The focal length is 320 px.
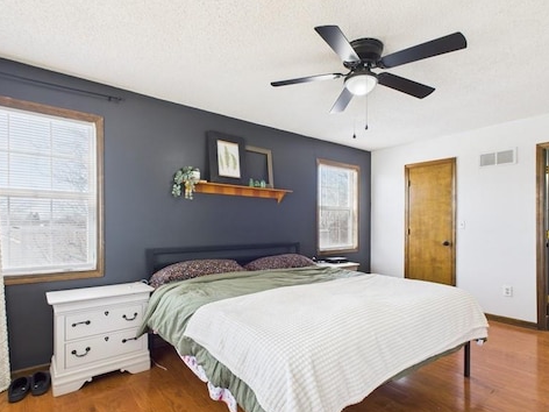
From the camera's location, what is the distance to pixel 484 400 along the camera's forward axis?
2.17 meters

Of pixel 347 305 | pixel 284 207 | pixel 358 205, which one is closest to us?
pixel 347 305

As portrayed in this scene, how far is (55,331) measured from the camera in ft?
7.50

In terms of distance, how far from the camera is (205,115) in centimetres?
370

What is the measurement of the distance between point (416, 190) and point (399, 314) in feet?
11.3

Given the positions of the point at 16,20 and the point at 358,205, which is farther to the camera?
the point at 358,205

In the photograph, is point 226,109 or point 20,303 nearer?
point 20,303

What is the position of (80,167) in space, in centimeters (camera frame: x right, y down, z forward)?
(-176, -35, 292)

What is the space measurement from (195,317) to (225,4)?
1.91 meters

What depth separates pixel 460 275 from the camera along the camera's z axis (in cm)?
439

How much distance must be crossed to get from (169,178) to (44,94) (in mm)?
1235

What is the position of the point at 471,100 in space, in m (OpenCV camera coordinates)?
(2.03, -1.08, 3.34)

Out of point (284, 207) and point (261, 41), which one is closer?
point (261, 41)

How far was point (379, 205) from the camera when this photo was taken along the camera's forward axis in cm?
545

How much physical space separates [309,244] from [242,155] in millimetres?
1664

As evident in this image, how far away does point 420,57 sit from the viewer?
193 centimetres

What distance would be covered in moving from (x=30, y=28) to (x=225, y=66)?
4.29 feet

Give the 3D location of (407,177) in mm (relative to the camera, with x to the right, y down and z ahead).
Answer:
(2106, -436, 5055)

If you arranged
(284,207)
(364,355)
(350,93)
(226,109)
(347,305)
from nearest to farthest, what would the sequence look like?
(364,355) → (347,305) → (350,93) → (226,109) → (284,207)

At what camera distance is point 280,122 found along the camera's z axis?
13.4 ft

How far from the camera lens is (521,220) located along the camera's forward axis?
3.87 m

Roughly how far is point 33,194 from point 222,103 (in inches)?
76.4

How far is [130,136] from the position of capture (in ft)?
10.4
